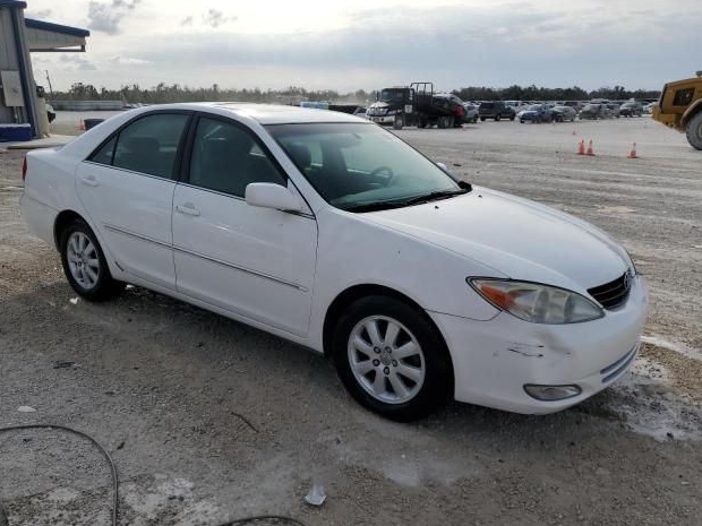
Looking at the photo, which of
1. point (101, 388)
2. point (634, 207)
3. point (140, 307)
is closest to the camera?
point (101, 388)

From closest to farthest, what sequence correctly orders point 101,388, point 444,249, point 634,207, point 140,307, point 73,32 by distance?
point 444,249 < point 101,388 < point 140,307 < point 634,207 < point 73,32

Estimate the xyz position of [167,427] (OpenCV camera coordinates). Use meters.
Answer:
(-0.97, 0.87, 3.26)

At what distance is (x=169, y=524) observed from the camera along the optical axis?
2.55 metres

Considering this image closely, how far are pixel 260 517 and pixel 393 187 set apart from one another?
2153 millimetres

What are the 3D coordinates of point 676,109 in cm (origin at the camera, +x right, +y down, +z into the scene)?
(1051, -497, 2004)

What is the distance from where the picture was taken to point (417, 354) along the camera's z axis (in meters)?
3.16

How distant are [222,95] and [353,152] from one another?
6360 centimetres

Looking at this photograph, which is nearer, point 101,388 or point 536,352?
point 536,352

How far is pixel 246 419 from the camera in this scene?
11.0ft

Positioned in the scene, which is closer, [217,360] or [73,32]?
[217,360]

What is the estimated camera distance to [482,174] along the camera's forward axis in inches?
526

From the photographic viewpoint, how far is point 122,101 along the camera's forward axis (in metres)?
47.4

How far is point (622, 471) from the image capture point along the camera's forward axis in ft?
9.68

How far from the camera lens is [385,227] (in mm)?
3249

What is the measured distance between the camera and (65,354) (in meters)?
4.11

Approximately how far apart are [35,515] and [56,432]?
65 centimetres

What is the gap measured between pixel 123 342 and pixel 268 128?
181 cm

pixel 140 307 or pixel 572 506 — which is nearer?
pixel 572 506

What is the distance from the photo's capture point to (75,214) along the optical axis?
488cm

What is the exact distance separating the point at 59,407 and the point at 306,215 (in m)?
1.74

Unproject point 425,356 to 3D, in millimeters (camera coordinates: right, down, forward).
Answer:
(369, 467, 3083)

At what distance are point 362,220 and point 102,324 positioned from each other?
2416 millimetres
